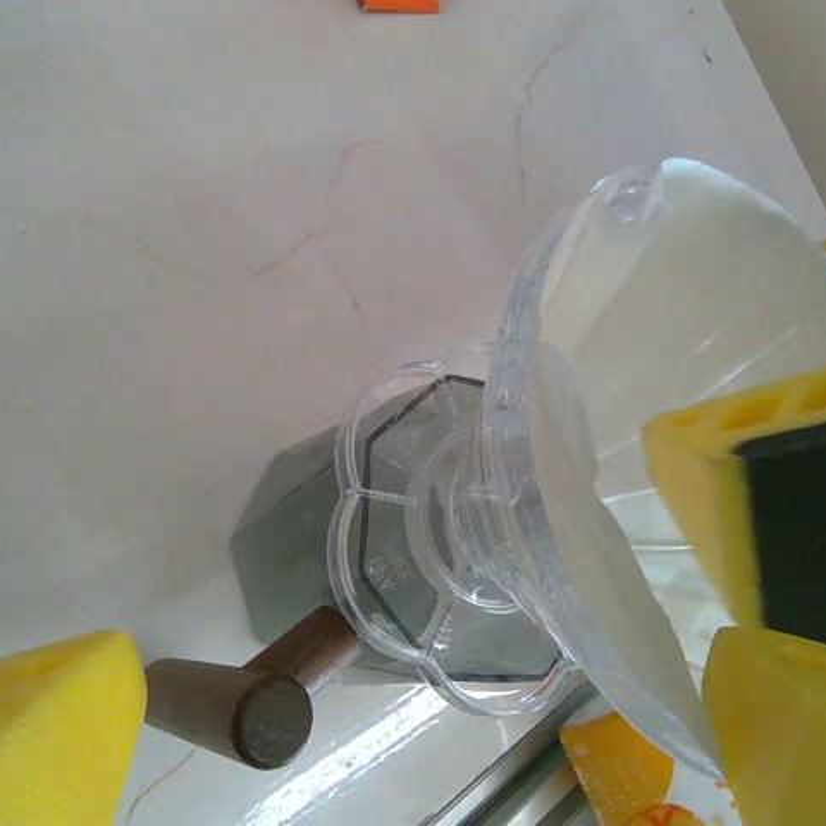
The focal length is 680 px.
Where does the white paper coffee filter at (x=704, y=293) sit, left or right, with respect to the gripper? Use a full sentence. To line up with the white paper coffee filter at (x=704, y=293), the gripper must shift right.
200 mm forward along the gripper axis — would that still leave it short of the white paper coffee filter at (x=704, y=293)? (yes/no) No.
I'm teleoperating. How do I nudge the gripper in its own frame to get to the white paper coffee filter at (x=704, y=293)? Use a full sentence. Using the gripper's own axes, the move from the fingertips to the white paper coffee filter at (x=704, y=293) is 59 mm to the right, 33 mm up and 69 mm forward.
